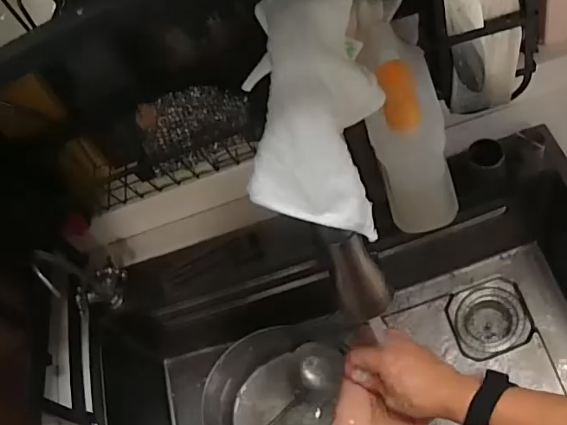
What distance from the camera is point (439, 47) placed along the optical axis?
1.795 feet

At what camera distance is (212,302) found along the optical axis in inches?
31.00

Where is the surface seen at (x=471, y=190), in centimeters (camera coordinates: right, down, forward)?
(24.0, -2.7, 65.4)

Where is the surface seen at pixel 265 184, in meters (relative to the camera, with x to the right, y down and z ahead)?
(-0.012, -0.018, 0.348)

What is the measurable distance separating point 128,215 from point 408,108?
1.718ft

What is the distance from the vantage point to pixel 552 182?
0.67m

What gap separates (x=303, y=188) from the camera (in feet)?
1.11

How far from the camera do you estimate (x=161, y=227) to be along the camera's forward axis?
84.1cm

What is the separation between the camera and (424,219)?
0.62 metres

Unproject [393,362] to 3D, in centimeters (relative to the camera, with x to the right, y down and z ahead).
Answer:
(9.9, 14.1, 47.3)

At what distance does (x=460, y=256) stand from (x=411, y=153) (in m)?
0.56

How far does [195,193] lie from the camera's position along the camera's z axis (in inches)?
33.29

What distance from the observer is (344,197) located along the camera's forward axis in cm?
33.9

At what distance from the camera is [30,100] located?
0.58 m
